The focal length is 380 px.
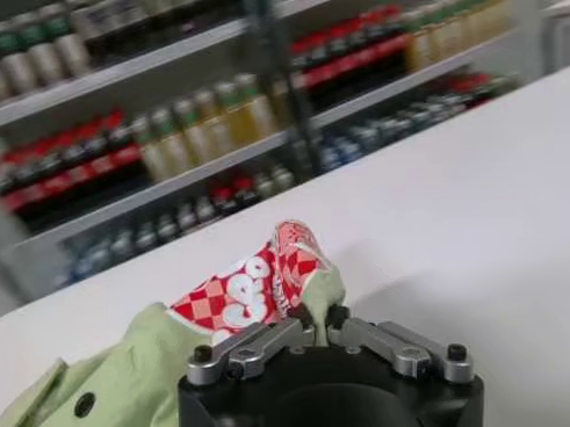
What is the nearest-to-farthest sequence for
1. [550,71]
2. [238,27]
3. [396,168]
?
[396,168], [238,27], [550,71]

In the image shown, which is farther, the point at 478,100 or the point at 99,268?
the point at 478,100

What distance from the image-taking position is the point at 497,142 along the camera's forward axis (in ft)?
1.660

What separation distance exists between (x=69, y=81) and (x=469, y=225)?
3.848 ft

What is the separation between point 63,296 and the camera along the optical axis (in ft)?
1.756

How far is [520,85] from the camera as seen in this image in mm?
1464

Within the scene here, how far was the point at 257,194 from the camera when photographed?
134.3cm

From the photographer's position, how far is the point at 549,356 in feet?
0.751

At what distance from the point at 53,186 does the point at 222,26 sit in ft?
2.283

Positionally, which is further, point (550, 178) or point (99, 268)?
point (99, 268)

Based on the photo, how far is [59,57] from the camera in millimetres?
1101

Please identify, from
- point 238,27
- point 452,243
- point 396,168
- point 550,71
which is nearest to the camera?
point 452,243

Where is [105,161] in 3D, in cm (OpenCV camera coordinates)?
(-54.9, -15.8, 118.2)

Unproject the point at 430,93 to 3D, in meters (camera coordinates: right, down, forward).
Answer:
(0.593, -0.489, 1.550)

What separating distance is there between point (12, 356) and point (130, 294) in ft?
0.471

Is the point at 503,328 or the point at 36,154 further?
the point at 36,154

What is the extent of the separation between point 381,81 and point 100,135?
0.947 meters

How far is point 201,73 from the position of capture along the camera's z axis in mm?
1461

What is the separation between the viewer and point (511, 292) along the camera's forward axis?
11.06 inches

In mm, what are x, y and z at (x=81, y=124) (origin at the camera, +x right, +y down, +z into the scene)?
(-677, -296, 1291)

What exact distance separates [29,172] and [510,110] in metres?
1.241

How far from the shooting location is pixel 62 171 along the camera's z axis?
3.830ft

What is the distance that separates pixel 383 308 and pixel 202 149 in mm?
1039
